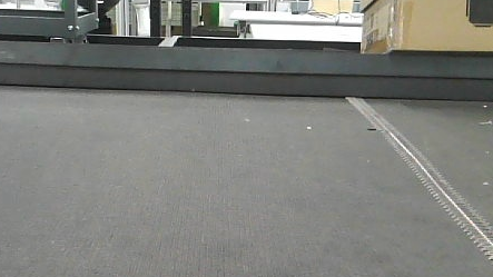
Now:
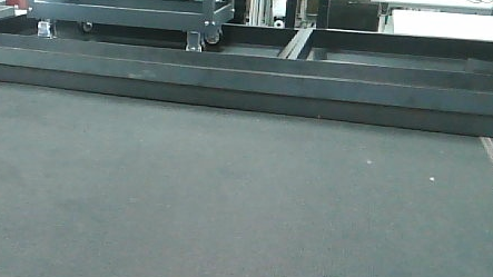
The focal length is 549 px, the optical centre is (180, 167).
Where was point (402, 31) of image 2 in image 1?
[261, 38]
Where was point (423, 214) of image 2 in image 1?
[306, 154]
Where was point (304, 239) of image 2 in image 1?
[190, 182]
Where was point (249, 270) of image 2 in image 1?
[133, 212]
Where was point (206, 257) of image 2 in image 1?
[82, 206]
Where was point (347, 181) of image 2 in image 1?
[228, 135]
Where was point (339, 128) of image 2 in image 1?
[215, 98]
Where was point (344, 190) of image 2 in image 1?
[226, 142]
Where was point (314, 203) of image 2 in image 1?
[197, 153]
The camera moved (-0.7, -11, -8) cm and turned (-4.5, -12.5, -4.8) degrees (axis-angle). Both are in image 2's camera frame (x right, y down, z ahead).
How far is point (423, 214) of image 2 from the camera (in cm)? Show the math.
In image 1: (306, 154)
Lens distortion: small
With the camera's turn undone = (306, 154) rotated by (4.5, 12.5, 4.8) degrees = (444, 125)
Shift in y = 125 − 214 = -89 px
Pixels from centre = 125 − 167 = -42 px
Depth = (focal length × move down − pixels from centre × move ahead) ÷ shift = (549 × (-11) − (-42) × (-8)) ÷ (-89) = (-6039 − 336) ÷ (-89) = -6375 ÷ (-89) = 71.6 cm
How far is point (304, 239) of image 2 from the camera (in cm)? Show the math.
In image 1: (190, 182)
Lens distortion: small
With the camera's turn undone = (190, 182) rotated by (4.5, 12.5, 4.8) degrees = (313, 144)
Shift in y = 144 − 239 = -95 px
Pixels from centre = 144 − 167 = -23 px
Depth = (focal length × move down − pixels from centre × move ahead) ÷ shift = (549 × (-11) − (-23) × (-8)) ÷ (-95) = (-6039 − 184) ÷ (-95) = -6223 ÷ (-95) = 65.5 cm
